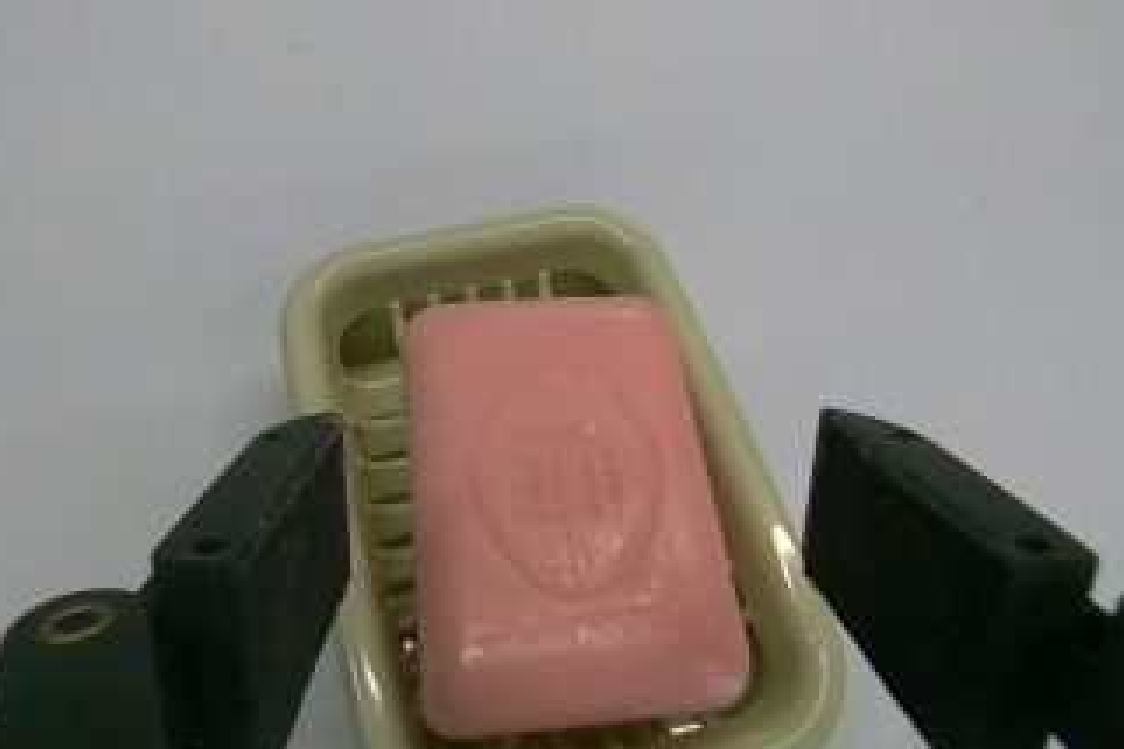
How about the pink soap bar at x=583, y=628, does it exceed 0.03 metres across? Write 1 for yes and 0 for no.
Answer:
1
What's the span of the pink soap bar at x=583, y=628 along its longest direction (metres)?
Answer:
0.074 metres.
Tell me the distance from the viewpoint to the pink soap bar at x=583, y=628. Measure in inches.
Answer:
4.7 inches.
